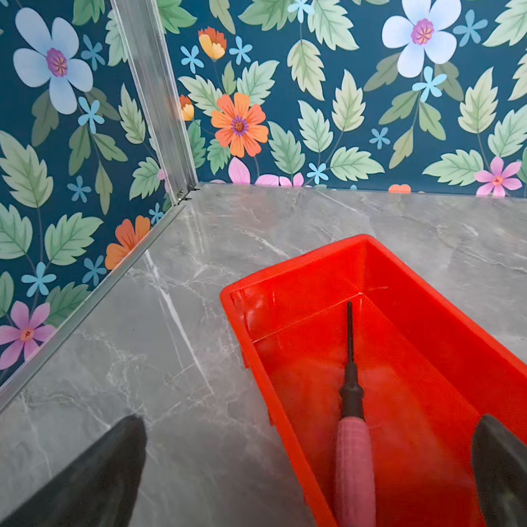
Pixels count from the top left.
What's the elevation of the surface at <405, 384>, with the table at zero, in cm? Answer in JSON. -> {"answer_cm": 0.0}
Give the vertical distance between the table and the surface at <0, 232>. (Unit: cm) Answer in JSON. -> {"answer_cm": 7.0}
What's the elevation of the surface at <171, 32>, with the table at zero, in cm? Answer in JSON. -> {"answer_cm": 18.6}
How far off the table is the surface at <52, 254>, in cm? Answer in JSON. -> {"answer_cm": 2.5}
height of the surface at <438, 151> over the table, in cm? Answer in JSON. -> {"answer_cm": 4.8}
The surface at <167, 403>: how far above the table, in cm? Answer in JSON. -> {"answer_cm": 0.0}
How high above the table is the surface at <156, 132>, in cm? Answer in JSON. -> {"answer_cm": 7.5}
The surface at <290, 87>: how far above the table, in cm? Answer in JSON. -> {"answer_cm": 12.2}
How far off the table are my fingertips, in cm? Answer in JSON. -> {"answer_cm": 12.3}
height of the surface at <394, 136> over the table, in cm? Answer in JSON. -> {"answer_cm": 6.5}
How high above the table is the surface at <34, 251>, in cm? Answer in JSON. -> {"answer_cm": 4.0}
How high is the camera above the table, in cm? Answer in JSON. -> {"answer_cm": 21.9}
